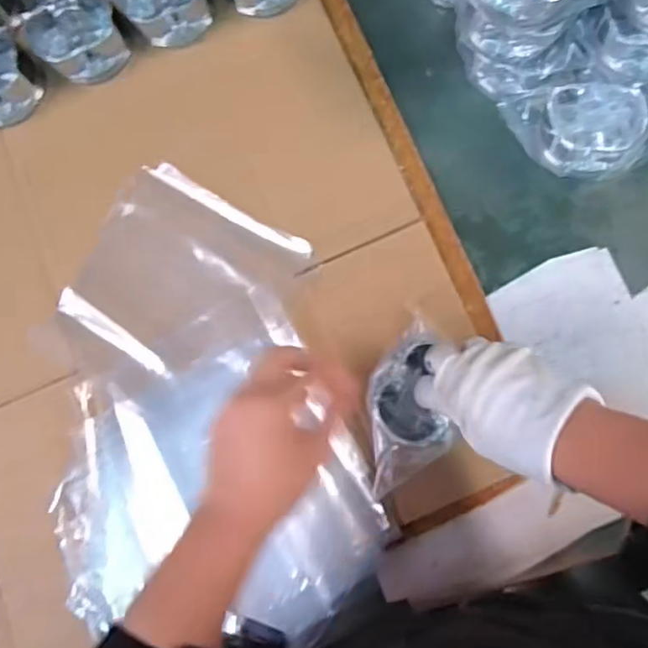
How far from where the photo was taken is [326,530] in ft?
1.678

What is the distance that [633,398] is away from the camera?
50.2 cm

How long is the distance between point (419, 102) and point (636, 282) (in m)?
0.257

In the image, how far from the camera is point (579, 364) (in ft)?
1.676

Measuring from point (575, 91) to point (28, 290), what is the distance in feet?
1.699

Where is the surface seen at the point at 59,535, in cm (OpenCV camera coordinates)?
(-21.3, 17.1, 54.0)

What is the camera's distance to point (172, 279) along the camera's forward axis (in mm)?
546

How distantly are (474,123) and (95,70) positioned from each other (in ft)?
1.178

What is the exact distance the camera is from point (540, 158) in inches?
20.60

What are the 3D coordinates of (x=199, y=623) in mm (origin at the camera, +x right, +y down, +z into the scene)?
(-67, 167, 366)

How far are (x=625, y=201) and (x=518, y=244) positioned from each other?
0.332 feet

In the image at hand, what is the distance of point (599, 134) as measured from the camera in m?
0.484

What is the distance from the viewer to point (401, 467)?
48.9 centimetres

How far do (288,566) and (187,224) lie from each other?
298mm

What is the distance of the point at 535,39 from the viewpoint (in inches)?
18.23

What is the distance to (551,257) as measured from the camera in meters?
0.524

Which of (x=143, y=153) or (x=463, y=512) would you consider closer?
(x=463, y=512)

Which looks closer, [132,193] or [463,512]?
[463,512]

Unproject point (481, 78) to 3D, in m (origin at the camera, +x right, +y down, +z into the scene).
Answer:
(0.147, -0.227, 0.529)

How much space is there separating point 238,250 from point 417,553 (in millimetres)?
297
